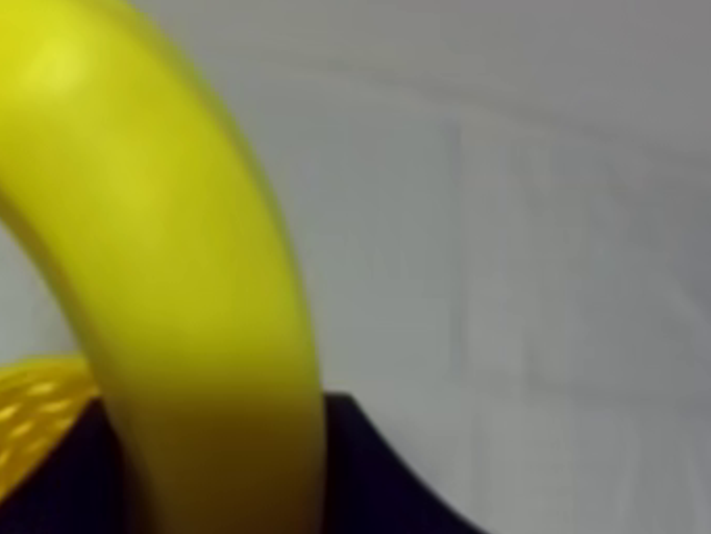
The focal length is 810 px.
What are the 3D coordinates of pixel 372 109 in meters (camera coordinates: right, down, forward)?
(0.012, -0.102, 0.520)

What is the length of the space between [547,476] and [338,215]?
194mm

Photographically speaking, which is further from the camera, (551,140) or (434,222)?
(551,140)

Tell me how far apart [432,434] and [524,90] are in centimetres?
24.3

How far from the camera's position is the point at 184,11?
1.596 ft

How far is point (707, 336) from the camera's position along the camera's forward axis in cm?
51.2

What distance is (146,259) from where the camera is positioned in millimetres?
99

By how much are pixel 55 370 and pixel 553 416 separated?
28.4cm

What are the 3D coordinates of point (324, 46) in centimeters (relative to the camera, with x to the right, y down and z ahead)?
(-1.9, -14.2, 51.2)

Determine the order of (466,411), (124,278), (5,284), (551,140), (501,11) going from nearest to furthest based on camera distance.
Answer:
(124,278) < (5,284) < (466,411) < (501,11) < (551,140)

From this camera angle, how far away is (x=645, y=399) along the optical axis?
47.8 cm

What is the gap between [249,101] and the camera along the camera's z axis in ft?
1.64

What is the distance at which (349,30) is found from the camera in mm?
500

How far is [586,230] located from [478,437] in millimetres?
166

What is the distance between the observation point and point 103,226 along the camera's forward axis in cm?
9.8

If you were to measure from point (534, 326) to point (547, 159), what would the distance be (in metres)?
0.12

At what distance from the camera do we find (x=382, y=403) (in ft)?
1.43

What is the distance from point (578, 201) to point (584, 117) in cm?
6.6

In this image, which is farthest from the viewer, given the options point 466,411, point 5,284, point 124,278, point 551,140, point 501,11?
point 551,140

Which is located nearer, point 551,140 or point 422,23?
point 422,23

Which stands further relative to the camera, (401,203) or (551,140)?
(551,140)

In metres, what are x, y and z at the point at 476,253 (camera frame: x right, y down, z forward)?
(0.074, -0.008, 0.492)

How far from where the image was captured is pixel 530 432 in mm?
450
